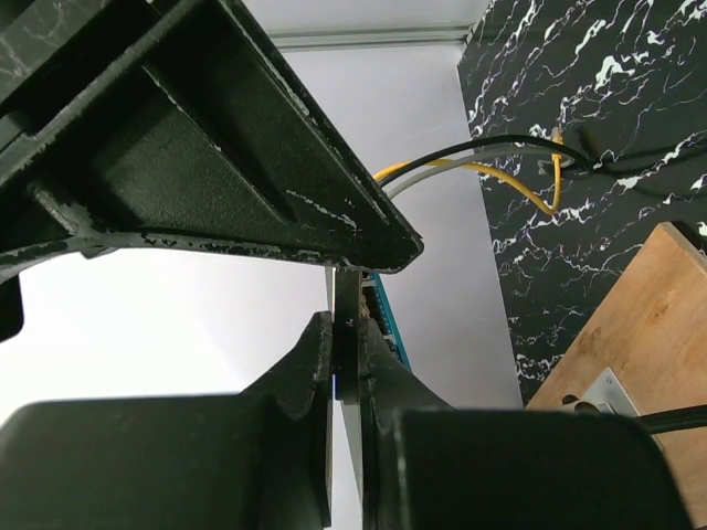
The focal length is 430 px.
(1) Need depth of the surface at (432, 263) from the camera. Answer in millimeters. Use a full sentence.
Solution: From where the picture was taken, the surface at (432, 263) is about 784 millimeters away.
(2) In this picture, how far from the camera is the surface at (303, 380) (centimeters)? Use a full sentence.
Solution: Relative to the camera, the surface at (303, 380) sits at a depth of 8.6 centimeters.
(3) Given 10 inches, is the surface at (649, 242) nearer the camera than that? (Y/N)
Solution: N
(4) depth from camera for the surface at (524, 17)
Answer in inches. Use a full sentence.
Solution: The distance between the lens and the surface at (524, 17) is 23.9 inches.
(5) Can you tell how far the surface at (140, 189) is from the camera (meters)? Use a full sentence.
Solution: The camera sees the surface at (140, 189) at a depth of 0.108 meters.
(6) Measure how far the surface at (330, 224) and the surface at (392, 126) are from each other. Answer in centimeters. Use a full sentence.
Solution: From the surface at (330, 224) to the surface at (392, 126) it is 75.9 centimeters.
